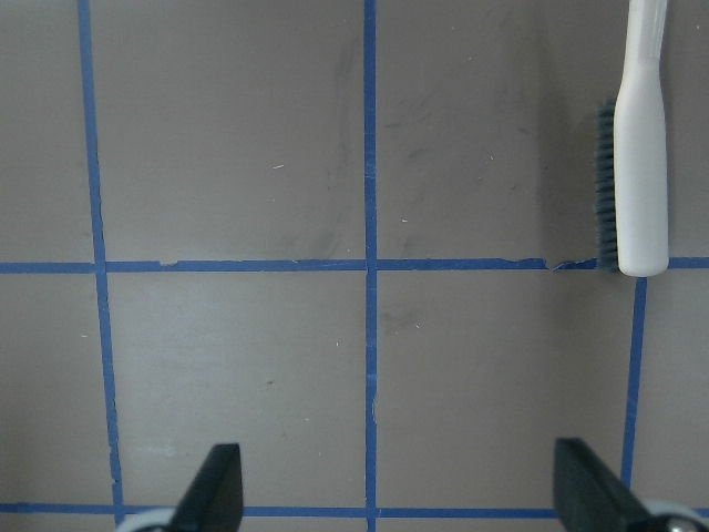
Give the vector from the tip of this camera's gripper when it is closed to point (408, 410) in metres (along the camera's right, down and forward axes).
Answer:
(0.036, 0.075, 0.319)

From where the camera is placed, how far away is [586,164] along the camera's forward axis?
1.445 feet

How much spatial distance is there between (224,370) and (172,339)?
2.20 inches

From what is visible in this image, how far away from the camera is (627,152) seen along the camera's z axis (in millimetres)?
388

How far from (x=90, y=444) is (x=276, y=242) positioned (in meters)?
0.27

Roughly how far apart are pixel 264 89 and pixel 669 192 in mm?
359

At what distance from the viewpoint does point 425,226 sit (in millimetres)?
453

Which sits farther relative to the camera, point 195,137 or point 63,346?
point 63,346

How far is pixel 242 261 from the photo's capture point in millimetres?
463

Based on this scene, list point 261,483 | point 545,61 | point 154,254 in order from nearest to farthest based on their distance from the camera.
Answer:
point 545,61 → point 154,254 → point 261,483

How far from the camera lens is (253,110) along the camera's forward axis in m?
0.44

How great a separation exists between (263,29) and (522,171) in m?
0.25

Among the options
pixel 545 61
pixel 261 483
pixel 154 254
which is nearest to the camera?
pixel 545 61

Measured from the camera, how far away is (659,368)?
0.47 meters

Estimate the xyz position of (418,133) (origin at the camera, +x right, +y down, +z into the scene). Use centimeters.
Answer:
(5.3, -11.5, 44.1)

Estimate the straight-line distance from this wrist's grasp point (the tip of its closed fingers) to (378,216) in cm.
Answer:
31.0

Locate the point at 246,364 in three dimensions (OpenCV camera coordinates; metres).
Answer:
(-0.102, 0.089, 0.478)

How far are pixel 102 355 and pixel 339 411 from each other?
22.8cm

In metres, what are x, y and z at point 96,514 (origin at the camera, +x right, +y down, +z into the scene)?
(-0.256, 0.244, 0.506)

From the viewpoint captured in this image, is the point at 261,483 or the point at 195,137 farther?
the point at 261,483

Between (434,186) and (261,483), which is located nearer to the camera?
(434,186)

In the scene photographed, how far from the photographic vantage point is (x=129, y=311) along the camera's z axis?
474 mm

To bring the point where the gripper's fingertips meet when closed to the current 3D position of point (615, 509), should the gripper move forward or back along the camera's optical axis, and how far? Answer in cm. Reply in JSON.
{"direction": "back", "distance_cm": 4.9}

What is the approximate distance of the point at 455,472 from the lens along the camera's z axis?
1.598 ft

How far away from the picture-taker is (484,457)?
48.4cm

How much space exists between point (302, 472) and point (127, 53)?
40.9 centimetres

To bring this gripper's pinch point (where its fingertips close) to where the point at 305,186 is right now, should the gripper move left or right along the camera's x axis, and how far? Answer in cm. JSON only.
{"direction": "left", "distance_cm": 5.7}
